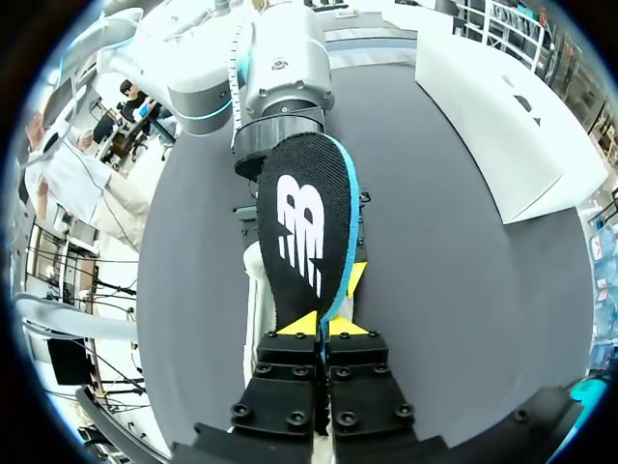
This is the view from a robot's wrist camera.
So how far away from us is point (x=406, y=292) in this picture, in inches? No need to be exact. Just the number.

8

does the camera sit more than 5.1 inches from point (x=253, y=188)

Yes.

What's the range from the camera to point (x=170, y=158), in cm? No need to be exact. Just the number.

42

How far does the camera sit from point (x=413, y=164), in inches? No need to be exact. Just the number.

10

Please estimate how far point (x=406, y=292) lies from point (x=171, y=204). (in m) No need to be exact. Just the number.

0.46

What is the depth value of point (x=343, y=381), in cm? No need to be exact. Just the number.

6

